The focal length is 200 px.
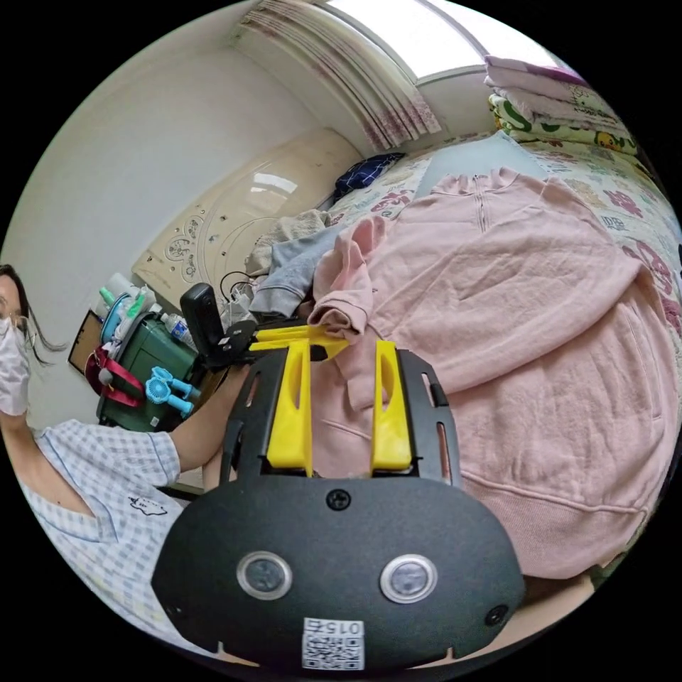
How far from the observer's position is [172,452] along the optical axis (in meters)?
0.289

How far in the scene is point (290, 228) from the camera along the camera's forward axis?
0.981 metres

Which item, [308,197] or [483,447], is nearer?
[483,447]

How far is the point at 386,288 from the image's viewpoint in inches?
15.56

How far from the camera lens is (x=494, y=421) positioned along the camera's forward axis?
175 millimetres

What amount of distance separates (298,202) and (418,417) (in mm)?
1721

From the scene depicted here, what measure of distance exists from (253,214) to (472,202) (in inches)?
51.71

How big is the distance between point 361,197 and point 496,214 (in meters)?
0.968

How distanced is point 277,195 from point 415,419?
5.569 ft

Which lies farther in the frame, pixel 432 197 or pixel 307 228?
pixel 307 228

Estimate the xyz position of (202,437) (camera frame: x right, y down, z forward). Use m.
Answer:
(-0.269, 0.181, 0.322)

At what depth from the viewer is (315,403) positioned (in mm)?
326

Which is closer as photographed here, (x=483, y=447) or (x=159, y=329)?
(x=483, y=447)

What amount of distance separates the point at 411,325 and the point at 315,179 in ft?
5.852

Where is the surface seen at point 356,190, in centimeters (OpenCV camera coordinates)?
(13.8, -117.2, 125.3)

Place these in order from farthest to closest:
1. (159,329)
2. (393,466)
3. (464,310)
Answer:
1. (159,329)
2. (464,310)
3. (393,466)

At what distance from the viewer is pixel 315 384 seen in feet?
1.142

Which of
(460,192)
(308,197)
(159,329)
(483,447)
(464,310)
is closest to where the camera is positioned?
(483,447)

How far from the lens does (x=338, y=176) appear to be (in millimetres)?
1495

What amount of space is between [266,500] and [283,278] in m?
0.566

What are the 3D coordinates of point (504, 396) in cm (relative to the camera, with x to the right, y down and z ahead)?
(19.1, 5.7, 17.9)

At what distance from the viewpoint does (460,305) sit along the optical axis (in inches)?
10.93

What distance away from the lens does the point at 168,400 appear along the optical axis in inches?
25.38
